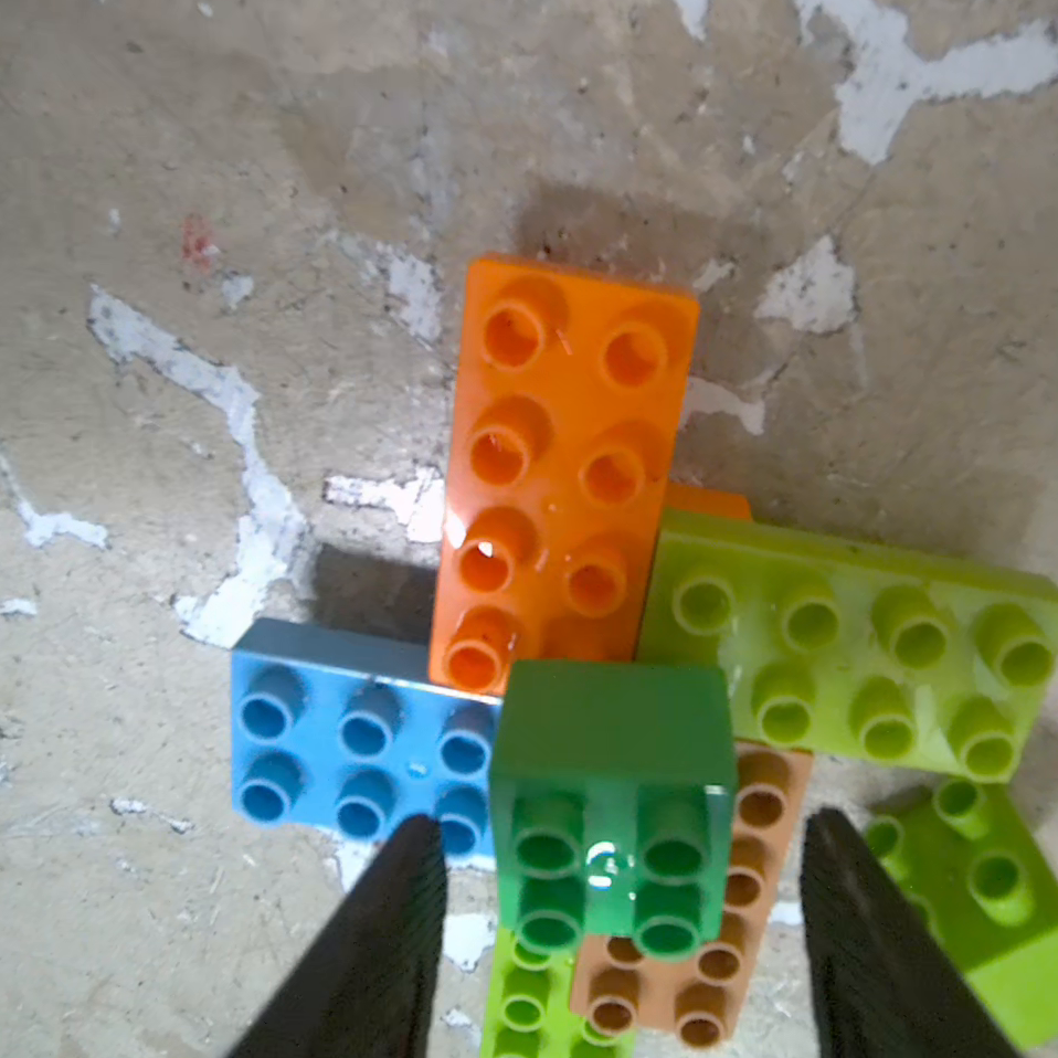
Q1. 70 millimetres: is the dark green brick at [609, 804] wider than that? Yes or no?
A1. No

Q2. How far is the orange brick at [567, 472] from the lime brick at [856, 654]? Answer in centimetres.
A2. The distance is about 5.1 centimetres.

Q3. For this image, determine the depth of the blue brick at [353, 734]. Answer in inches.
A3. It's 4.8 inches away.

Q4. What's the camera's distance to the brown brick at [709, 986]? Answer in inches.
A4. Around 5.4 inches.

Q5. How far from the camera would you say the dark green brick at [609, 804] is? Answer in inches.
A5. Approximately 3.8 inches.

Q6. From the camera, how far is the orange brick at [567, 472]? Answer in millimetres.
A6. 106 millimetres, roughly.

